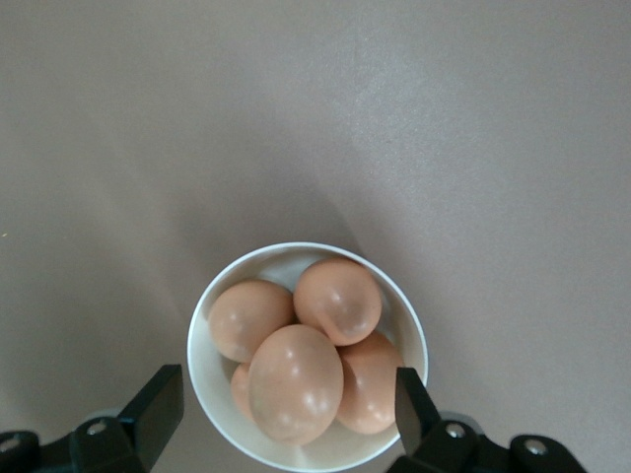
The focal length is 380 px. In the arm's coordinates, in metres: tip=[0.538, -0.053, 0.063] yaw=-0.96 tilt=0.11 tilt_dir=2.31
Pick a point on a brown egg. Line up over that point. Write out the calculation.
Brown egg: pixel (297, 376)
Where the gripper would land: (292, 376)
Offset right in the picture ≈ 0.002 m
Offset up in the picture ≈ 0.002 m
Picture right, in the arm's axes = (cos(yaw), sin(yaw)) = (cos(-0.96), sin(-0.96)) = (0.574, -0.819)
Picture up, in the arm's axes = (-sin(yaw), cos(yaw)) = (0.819, 0.574)
Move = offset right * picture right + offset up * picture up = 0.002 * (0.574, -0.819) + 0.002 * (0.819, 0.574) = (0.003, 0.000) m
Target = tip + move = (0.538, -0.053) + (0.003, 0.000) = (0.541, -0.053) m
Distance to move = sqrt(0.003^2 + 0.000^2) = 0.003 m
Lined up before the move (within 0.02 m)? 0.003 < 0.02, so yes
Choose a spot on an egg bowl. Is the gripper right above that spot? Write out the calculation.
Egg bowl: pixel (340, 448)
Where the gripper would land: (292, 376)
Offset right in the picture ≈ 0.019 m
Offset up in the picture ≈ -0.055 m
Picture right, in the arm's axes = (cos(yaw), sin(yaw)) = (cos(-0.96), sin(-0.96)) = (0.574, -0.819)
Picture up, in the arm's axes = (-sin(yaw), cos(yaw)) = (0.819, 0.574)
Move = offset right * picture right + offset up * picture up = 0.019 * (0.574, -0.819) + (-0.055) * (0.819, 0.574) = (-0.034, -0.047) m
Target = tip + move = (0.538, -0.053) + (-0.034, -0.047) = (0.504, -0.100) m
Distance to move = sqrt((-0.034)^2 + (-0.047)^2) = 0.058 m
Lined up (within 0.02 m)? 0.058 >= 0.02, so no
